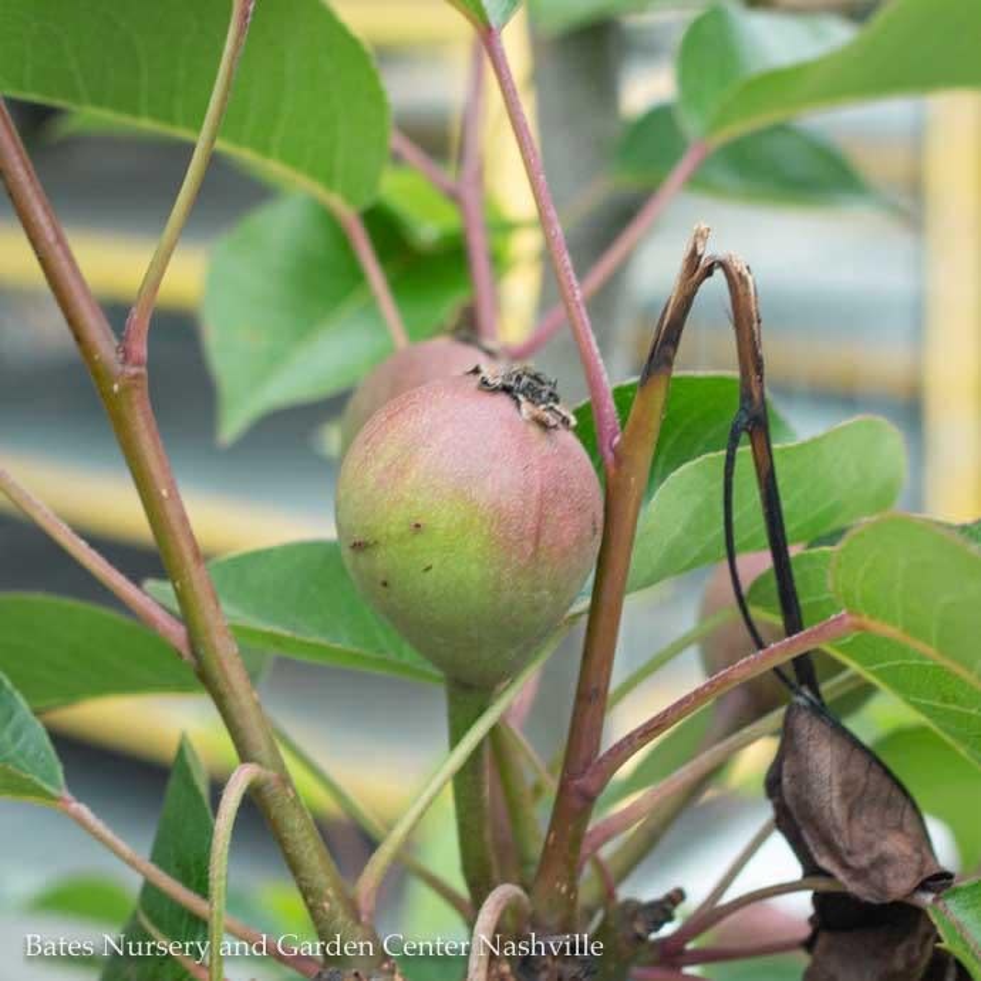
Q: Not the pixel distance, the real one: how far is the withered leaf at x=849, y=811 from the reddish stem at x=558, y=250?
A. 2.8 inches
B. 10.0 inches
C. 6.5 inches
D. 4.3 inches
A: A.
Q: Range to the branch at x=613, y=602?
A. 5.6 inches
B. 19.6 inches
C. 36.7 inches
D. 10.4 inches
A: D.
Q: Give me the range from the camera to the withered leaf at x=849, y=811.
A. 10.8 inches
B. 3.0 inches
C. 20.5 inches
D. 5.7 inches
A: A.
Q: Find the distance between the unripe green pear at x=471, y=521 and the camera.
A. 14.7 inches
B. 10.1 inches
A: B.
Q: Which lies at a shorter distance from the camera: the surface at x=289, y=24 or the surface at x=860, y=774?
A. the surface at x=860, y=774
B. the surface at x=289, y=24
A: A.
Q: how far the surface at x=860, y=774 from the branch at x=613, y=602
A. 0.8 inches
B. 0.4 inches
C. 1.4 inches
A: C.
